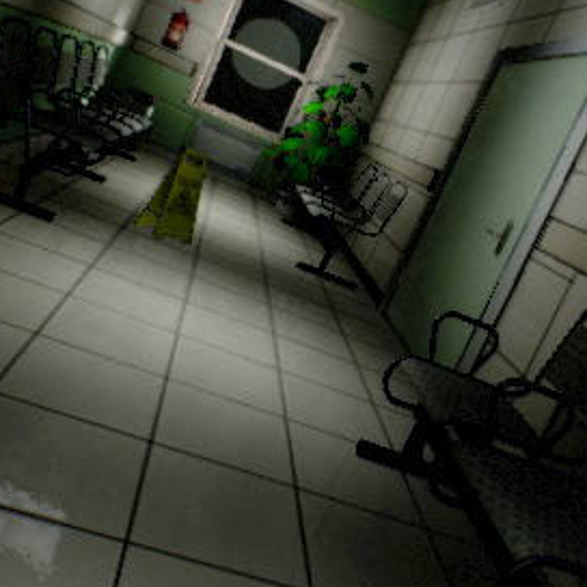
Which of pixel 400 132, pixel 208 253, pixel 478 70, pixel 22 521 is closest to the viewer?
pixel 22 521

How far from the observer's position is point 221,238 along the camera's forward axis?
550cm

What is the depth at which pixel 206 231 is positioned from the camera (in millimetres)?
5489

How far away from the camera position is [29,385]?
232cm

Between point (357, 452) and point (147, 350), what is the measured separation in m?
0.95

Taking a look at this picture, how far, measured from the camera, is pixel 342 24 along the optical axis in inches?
316

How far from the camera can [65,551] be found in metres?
1.71

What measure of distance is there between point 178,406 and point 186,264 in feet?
6.28

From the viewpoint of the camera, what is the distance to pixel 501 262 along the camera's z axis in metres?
3.68

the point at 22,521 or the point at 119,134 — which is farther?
the point at 119,134

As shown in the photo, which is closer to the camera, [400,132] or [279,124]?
[400,132]

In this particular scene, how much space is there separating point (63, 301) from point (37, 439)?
1.10m

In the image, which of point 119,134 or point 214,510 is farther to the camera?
point 119,134

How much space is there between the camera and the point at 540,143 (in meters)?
3.72

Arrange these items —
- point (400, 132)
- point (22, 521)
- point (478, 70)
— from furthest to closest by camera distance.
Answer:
point (400, 132) → point (478, 70) → point (22, 521)

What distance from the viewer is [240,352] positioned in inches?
131

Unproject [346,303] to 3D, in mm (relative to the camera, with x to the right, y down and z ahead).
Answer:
(420, 52, 5190)

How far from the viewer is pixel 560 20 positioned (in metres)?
4.11

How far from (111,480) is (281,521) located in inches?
20.4

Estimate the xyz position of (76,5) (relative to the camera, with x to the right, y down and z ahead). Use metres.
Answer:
(-1.56, -2.12, 5.03)

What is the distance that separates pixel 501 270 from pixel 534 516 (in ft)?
6.93

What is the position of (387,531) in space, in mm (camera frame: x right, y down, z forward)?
(324, 778, 2347)

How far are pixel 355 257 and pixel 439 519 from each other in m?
4.32
